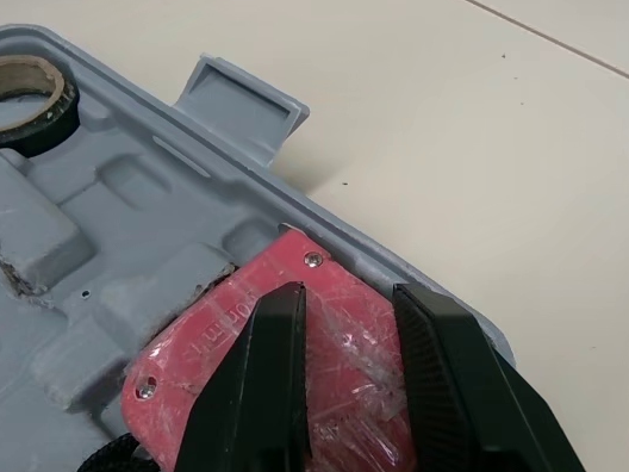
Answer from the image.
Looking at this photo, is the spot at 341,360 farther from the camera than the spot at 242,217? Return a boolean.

false

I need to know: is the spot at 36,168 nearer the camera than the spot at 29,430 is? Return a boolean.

false

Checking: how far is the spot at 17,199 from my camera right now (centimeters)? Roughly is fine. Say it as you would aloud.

twelve centimetres

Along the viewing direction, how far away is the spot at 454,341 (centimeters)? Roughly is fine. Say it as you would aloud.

seven centimetres

